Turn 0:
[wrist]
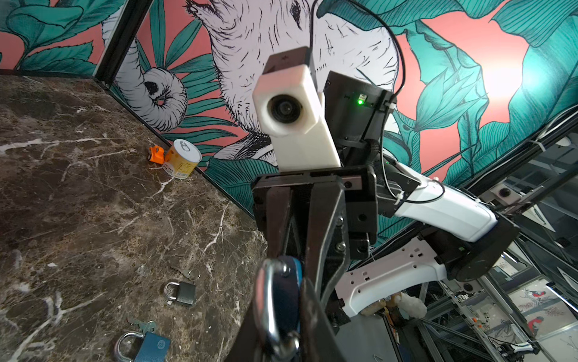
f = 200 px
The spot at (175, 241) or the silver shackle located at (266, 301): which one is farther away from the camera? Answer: spot at (175, 241)
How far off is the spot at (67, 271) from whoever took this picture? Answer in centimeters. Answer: 26.8
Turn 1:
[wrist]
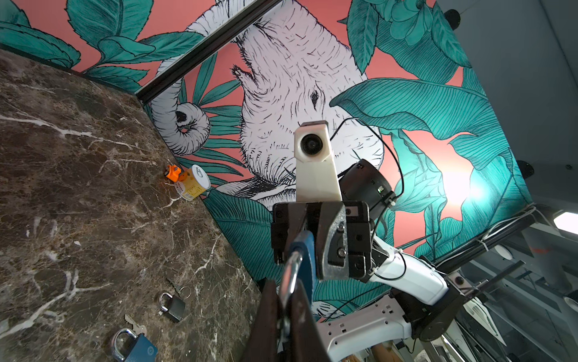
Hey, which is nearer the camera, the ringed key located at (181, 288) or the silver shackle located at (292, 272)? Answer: silver shackle
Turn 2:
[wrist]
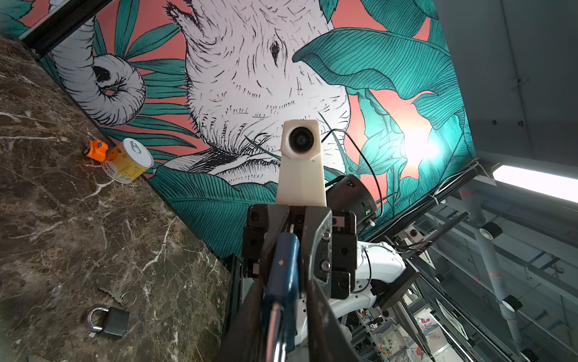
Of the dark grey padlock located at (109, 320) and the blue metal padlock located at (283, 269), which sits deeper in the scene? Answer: dark grey padlock
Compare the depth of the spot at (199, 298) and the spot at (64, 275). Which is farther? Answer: spot at (199, 298)
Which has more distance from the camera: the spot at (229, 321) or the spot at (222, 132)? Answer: spot at (222, 132)
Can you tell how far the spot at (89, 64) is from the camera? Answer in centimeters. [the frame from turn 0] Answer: 55.1
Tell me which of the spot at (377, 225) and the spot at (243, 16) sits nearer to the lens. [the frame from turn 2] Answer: spot at (243, 16)
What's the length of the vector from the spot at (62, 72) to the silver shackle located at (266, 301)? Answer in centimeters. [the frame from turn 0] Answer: 75.1
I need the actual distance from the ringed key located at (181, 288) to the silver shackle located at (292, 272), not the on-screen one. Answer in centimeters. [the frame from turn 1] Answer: 39.5
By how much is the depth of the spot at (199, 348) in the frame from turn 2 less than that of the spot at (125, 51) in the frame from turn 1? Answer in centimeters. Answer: 13.8
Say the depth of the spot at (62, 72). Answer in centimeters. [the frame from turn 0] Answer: 50.4
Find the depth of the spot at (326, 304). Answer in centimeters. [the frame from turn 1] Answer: 76.6
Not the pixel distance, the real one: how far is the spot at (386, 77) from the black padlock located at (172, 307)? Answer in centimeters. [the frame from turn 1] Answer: 79.2
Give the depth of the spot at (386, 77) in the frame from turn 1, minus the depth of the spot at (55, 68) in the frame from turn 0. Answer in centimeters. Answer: 17.1
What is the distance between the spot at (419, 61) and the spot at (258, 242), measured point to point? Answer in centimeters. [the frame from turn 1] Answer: 78.2
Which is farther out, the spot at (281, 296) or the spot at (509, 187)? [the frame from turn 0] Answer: spot at (509, 187)
